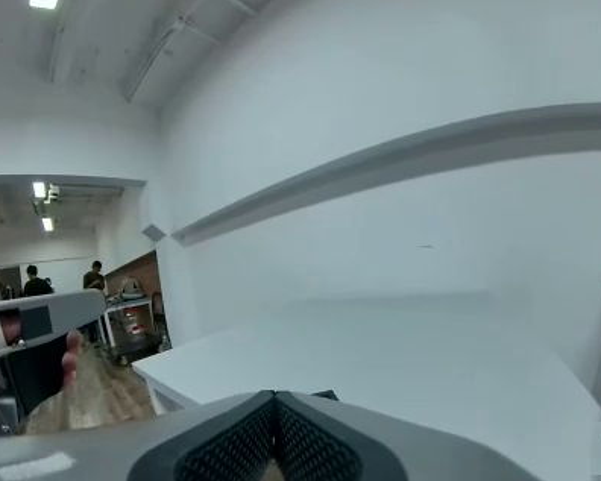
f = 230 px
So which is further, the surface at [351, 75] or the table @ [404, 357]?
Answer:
Looks like the surface at [351, 75].
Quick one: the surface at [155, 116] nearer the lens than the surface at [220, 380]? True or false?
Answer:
False
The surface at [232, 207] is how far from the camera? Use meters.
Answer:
1.61m.
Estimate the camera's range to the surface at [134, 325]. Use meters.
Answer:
The surface at [134, 325] sits about 2.46m away.
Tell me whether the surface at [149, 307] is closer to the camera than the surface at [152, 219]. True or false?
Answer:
False
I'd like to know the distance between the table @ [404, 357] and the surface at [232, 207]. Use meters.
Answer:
roughly 1.47m
